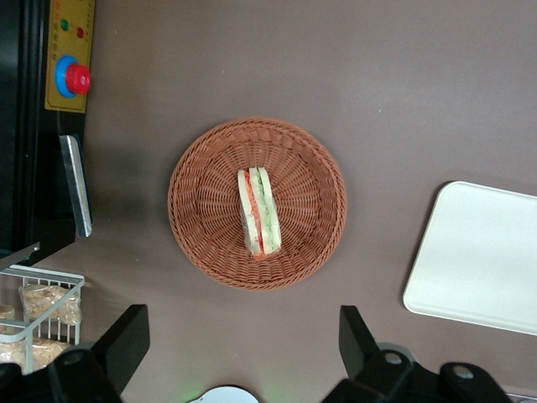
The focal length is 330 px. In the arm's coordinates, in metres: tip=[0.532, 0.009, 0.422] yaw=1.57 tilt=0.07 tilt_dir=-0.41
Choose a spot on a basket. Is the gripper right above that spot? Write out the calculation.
Basket: pixel (193, 209)
Where the gripper would land: (268, 185)
Error right in the image ≈ -0.133 m
Error up in the image ≈ -0.048 m
Image right, in the arm's axes = (cos(yaw), sin(yaw)) = (cos(1.57), sin(1.57)) = (0.001, 1.000)
Image up, in the arm's axes = (-sin(yaw), cos(yaw)) = (-1.000, 0.001)
Move = error right × image right + error up × image up = -0.133 × (0.001, 1.000) + (-0.048) × (-1.000, 0.001) = (0.048, -0.133) m
Goal = tip + move = (0.532, 0.009) + (0.048, -0.133) = (0.580, -0.124) m
Length of the move = √(0.048² + (-0.133)²) = 0.141 m
Lined up (within 0.02 m)? 0.141 ≥ 0.02, so no
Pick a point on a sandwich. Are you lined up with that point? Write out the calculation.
Sandwich: pixel (259, 211)
Where the gripper would land: (268, 185)
Error right in the image ≈ -0.013 m
Error up in the image ≈ -0.035 m
Image right, in the arm's axes = (cos(yaw), sin(yaw)) = (cos(1.57), sin(1.57)) = (0.001, 1.000)
Image up, in the arm's axes = (-sin(yaw), cos(yaw)) = (-1.000, 0.001)
Move = error right × image right + error up × image up = -0.013 × (0.001, 1.000) + (-0.035) × (-1.000, 0.001) = (0.035, -0.013) m
Goal = tip + move = (0.532, 0.009) + (0.035, -0.013) = (0.567, -0.004) m
Length of the move = √(0.035² + (-0.013)²) = 0.037 m
Lined up (within 0.02 m)? 0.037 ≥ 0.02, so no
